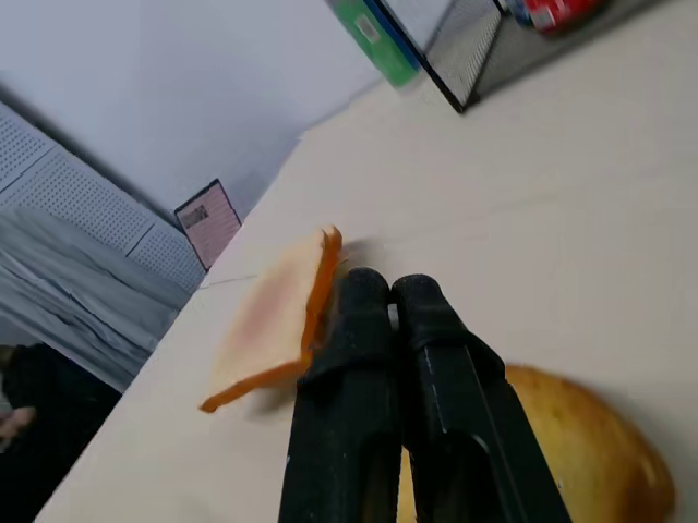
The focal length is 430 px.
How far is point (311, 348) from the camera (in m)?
0.249
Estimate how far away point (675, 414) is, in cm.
13.3
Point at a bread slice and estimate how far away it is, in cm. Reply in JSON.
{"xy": [265, 351], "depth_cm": 26.7}
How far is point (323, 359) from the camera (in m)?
0.068
